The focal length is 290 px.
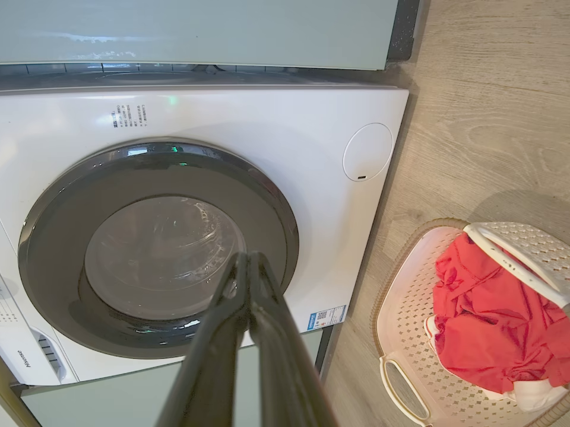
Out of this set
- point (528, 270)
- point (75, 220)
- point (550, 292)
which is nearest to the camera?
point (550, 292)

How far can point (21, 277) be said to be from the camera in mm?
404

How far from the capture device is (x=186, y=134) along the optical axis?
43.0cm

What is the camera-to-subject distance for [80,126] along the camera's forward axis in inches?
14.56

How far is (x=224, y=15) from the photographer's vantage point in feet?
1.296

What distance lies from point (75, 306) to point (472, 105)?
29.31 inches

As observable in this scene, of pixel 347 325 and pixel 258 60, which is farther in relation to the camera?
pixel 347 325

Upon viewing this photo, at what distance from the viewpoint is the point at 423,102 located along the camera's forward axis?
571 millimetres

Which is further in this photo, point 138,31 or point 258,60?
point 258,60

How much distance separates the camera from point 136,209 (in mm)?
465

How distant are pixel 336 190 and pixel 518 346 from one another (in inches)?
13.82

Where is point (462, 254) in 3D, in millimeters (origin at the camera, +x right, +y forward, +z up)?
(230, 414, -53)

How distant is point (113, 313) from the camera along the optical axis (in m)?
0.534

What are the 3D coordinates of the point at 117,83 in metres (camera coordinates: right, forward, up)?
(-0.245, 0.395, 0.191)

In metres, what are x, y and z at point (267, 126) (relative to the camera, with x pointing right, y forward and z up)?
(-0.030, 0.477, 0.142)

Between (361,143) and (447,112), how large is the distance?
5.70 inches

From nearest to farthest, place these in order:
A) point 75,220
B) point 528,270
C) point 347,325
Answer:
1. point 528,270
2. point 75,220
3. point 347,325

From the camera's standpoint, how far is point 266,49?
0.436 meters

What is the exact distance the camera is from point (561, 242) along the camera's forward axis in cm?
37.8

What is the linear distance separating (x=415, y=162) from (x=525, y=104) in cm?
19.8

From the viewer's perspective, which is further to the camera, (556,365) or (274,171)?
(274,171)

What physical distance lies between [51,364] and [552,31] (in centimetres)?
98.6

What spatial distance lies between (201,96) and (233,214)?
200 millimetres
